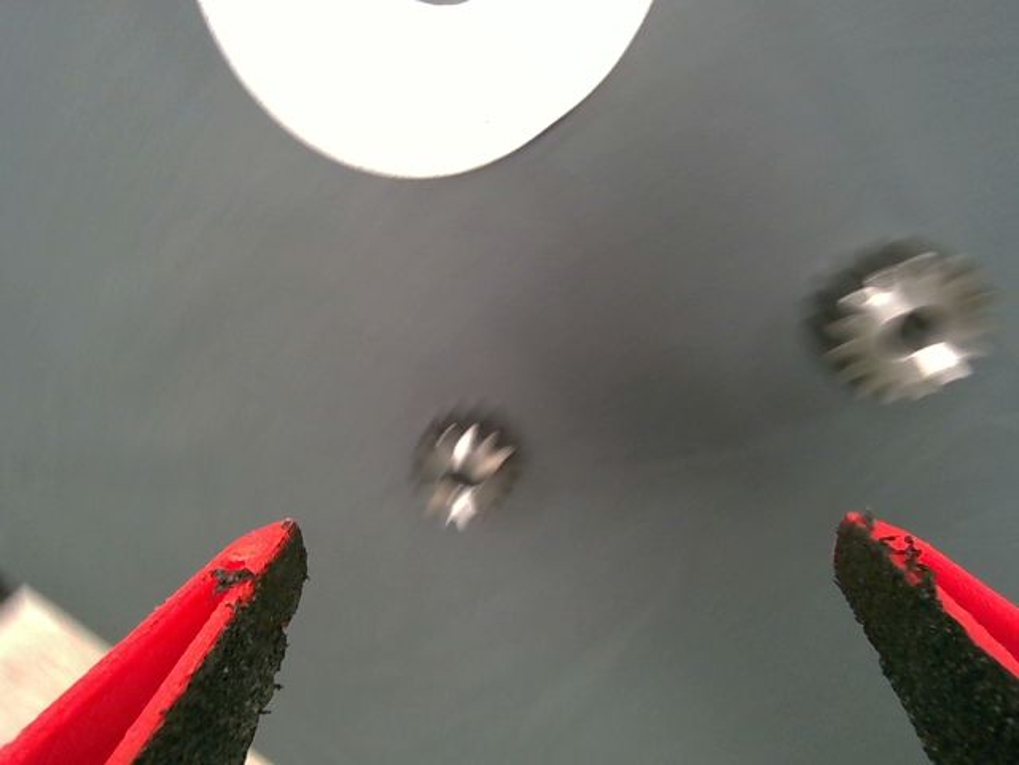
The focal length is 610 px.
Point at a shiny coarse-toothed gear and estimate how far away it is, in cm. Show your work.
Pixel: (908, 333)
Edges: (878, 268), (942, 387)
Span in the image = sqrt((942 - 878)**2 + (387 - 268)**2) = 135 px
Real span ~ 4.8 cm
Depth = focal length * real span / span in the image = 610 * 4.8 / 135 = 21.7 cm
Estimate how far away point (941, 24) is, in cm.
18.2
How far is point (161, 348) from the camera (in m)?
0.248
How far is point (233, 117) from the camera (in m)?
0.208
